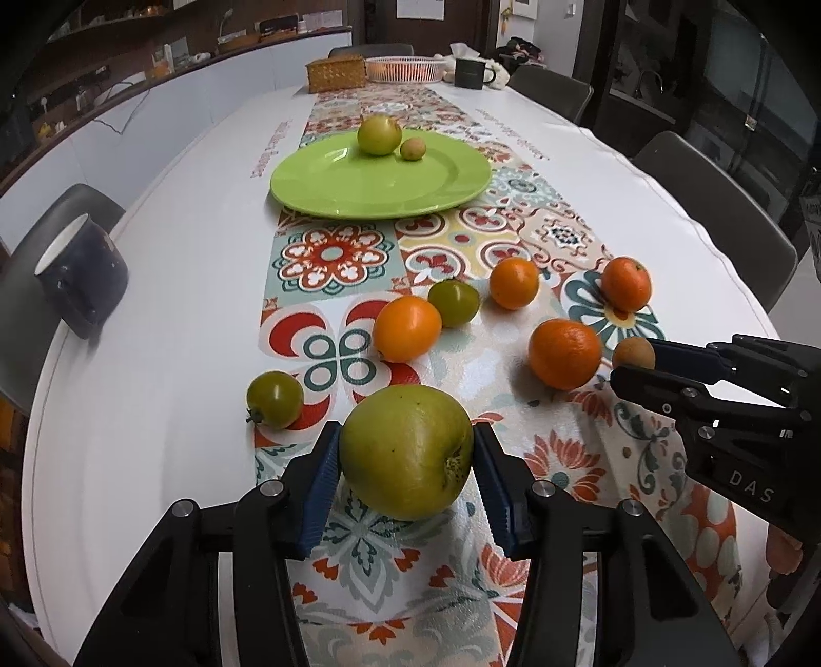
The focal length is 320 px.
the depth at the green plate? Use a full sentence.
The estimated depth of the green plate from the camera is 274 mm.

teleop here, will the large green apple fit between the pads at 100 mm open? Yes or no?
yes

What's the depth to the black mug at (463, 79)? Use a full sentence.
The camera is separated from the black mug at (463, 79) by 621 mm.

